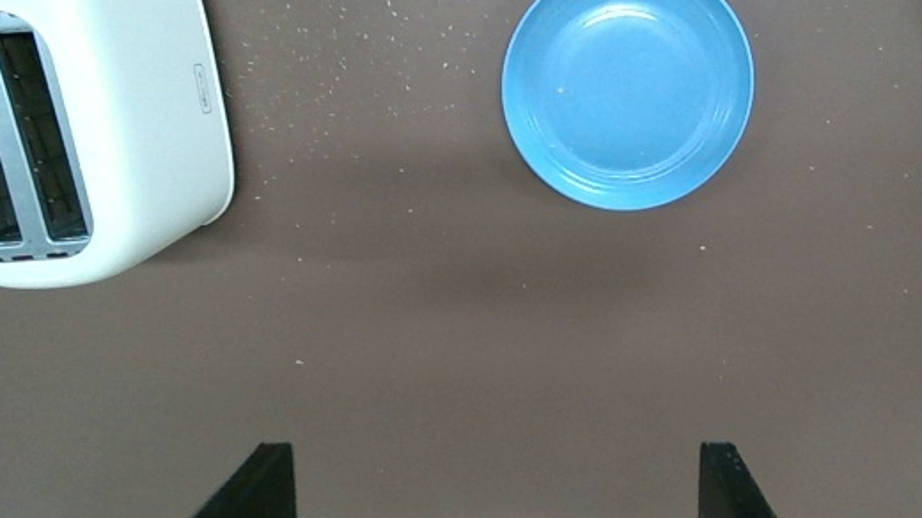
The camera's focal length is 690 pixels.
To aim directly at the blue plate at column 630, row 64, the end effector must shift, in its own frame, up.
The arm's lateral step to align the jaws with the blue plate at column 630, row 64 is 7.9 cm to the right.
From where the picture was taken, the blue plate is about 55.0 cm away.
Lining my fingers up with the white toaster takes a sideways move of 25.7 cm to the left.
